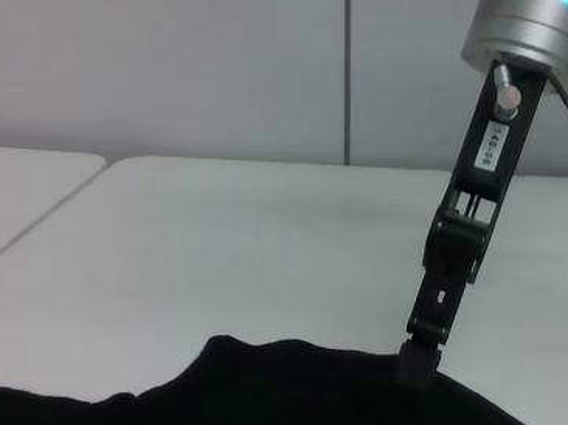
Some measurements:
Taking depth into account, what's the distance between the surface at (286, 75) and the surface at (256, 174)? 8 cm
Is the surface at (58, 326) or the surface at (256, 174) the nearer one? The surface at (58, 326)
dist the surface at (58, 326) to the surface at (244, 135)? 30 cm
Next, the distance between the surface at (353, 383) and the surface at (213, 224). 23 cm
